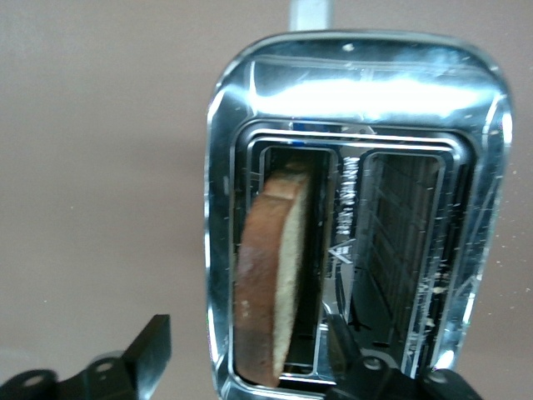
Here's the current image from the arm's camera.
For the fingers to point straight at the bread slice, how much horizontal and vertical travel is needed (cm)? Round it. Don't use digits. right by one centimetre, up by four centimetres
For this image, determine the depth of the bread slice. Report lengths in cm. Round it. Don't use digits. fourteen centimetres
